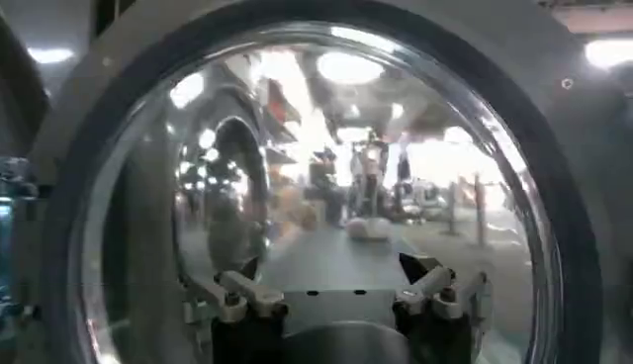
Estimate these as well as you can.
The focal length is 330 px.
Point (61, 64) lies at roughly 14 inches from the camera.
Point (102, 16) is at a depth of 16 inches.
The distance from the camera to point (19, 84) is 12 inches.
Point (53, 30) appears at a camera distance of 13 inches.
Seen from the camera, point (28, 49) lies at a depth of 12 inches.
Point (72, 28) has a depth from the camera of 14 inches.
